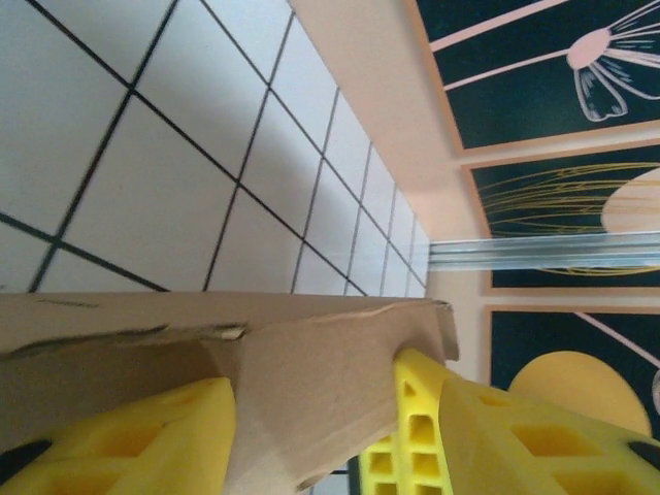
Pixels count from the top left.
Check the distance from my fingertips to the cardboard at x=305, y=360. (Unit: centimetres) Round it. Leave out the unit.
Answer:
3
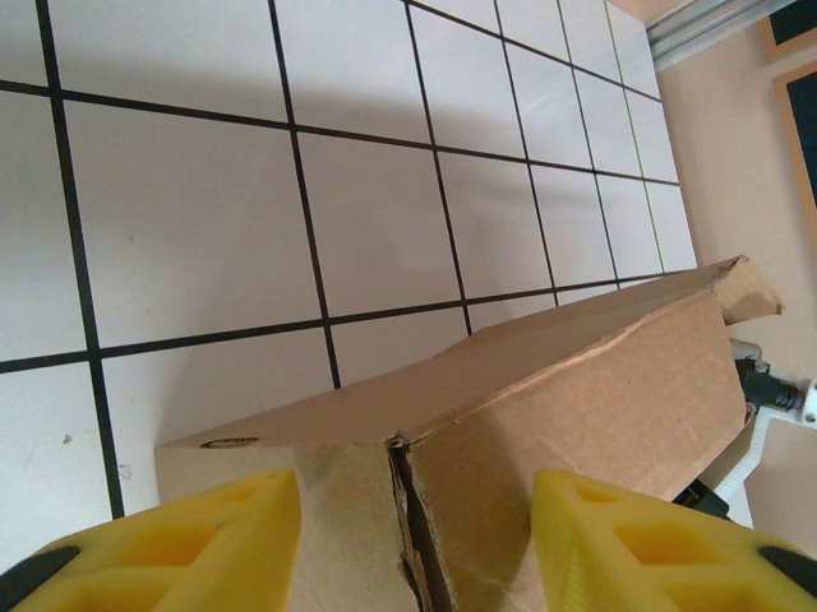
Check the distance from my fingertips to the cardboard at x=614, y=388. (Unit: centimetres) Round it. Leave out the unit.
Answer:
6
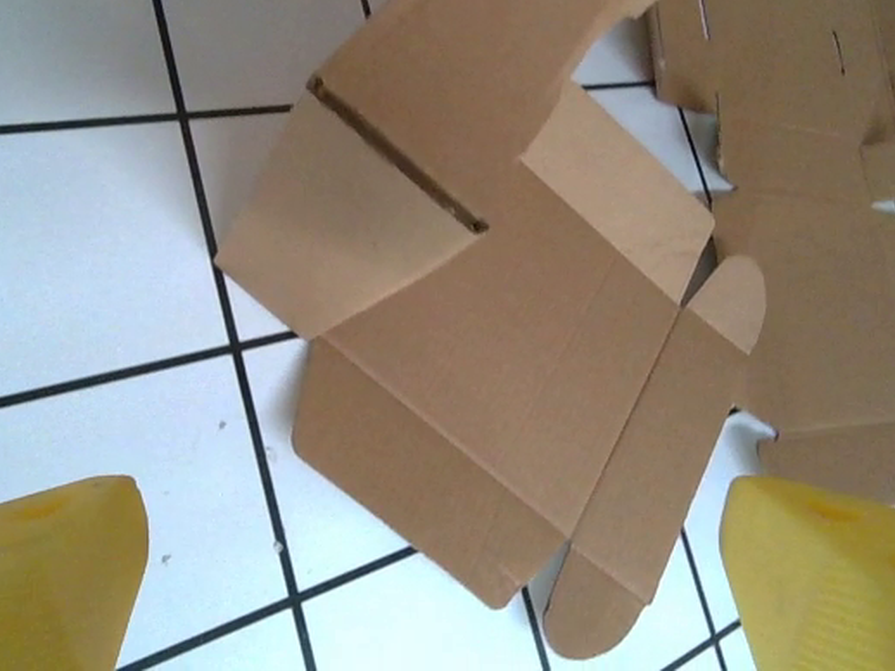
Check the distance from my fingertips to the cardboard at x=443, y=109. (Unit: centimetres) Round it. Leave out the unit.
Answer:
10
